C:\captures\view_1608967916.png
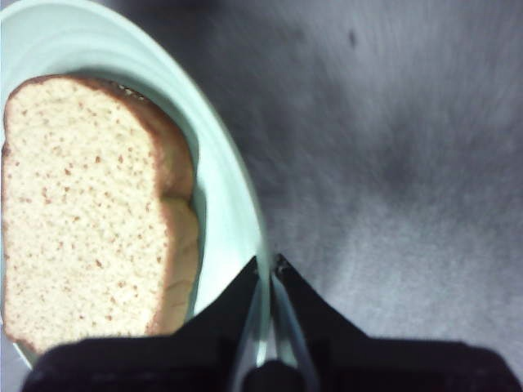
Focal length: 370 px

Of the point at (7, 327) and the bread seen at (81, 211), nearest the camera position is the bread seen at (81, 211).
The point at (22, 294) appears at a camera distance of 19 cm.
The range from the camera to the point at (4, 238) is 19 cm.
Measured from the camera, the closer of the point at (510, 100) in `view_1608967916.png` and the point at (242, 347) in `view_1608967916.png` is the point at (242, 347) in `view_1608967916.png`.
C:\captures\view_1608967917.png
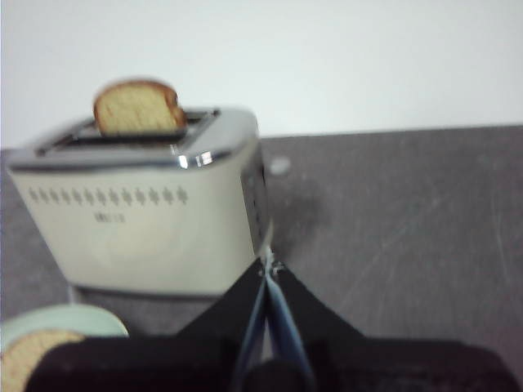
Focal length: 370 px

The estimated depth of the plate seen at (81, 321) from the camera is 39 cm.
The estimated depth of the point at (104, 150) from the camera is 35 cm.
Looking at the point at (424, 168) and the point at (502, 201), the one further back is the point at (424, 168).
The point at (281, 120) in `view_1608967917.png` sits 79 cm from the camera.
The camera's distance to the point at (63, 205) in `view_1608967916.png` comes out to 17 cm.
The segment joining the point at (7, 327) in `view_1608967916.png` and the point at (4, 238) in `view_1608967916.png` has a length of 5 cm.
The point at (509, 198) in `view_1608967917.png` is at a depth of 51 cm.
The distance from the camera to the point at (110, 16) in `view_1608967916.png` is 15 cm.
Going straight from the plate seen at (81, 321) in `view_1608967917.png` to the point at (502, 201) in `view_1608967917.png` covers 55 cm.
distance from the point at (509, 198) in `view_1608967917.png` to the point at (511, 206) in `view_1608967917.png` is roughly 2 cm
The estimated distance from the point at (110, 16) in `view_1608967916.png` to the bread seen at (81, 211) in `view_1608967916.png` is 8 cm.
